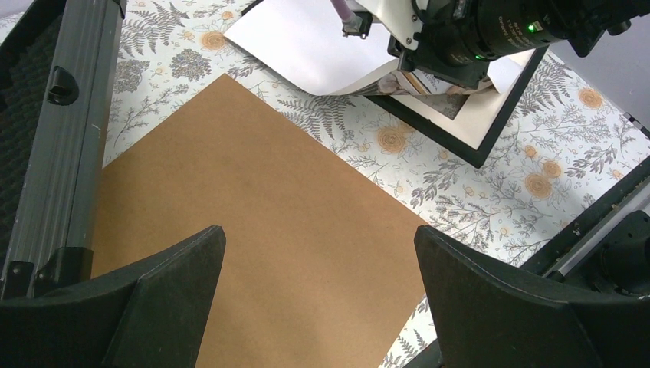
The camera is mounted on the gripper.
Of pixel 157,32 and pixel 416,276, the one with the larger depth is pixel 157,32.
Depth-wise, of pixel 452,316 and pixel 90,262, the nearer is pixel 452,316.
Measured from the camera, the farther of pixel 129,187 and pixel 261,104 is pixel 261,104.
